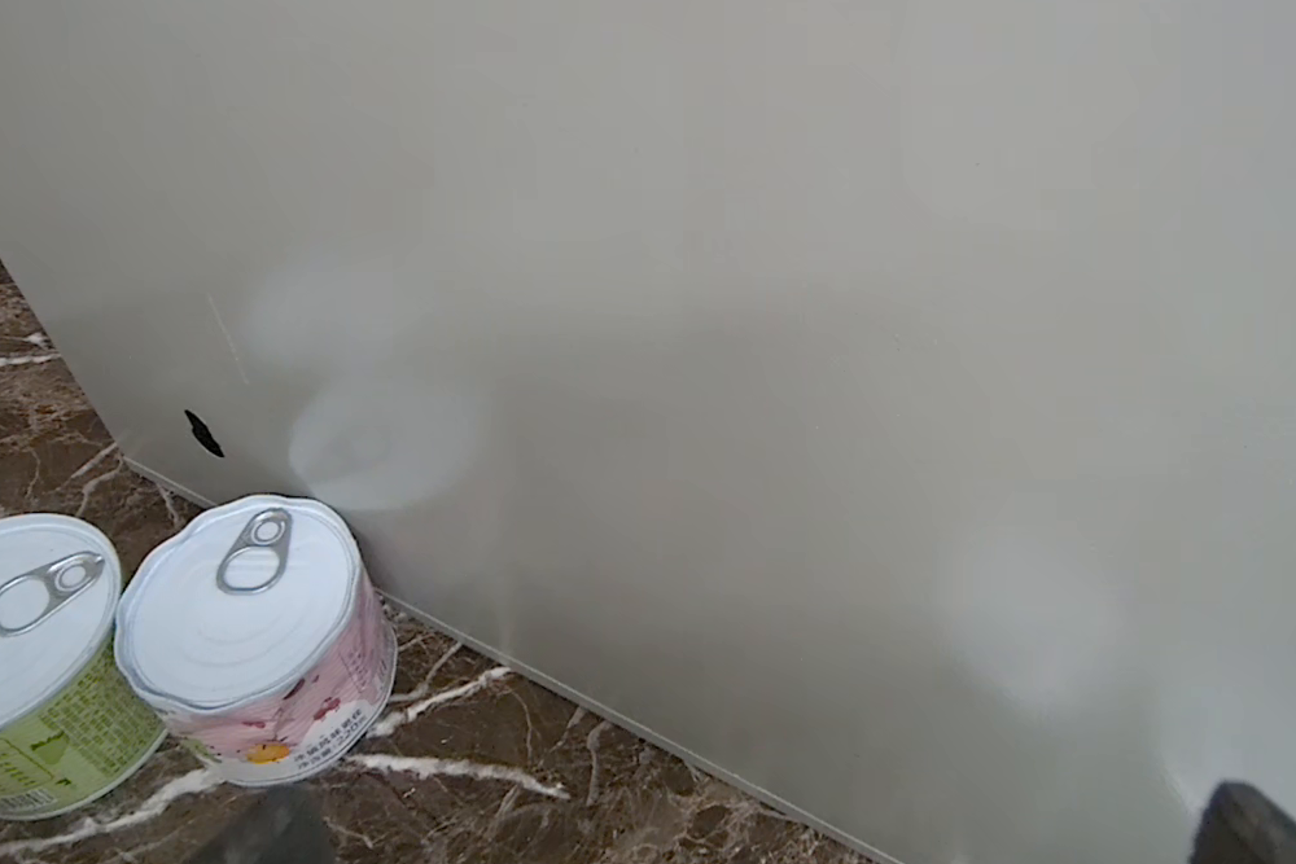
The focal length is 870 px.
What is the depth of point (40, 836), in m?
0.30
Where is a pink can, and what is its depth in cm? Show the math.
Position in the image: (252, 622)
Edge pixels: (174, 536), (360, 736)
Size in pixels = √((360 − 174)² + (736 − 536)²) = 273 px
Physical size ≈ 9.3 cm
Distance from the camera = focal length × physical size ÷ size in pixels = 870 × 9.3 ÷ 273 = 29.6 cm
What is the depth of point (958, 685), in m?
0.22
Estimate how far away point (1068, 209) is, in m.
0.13
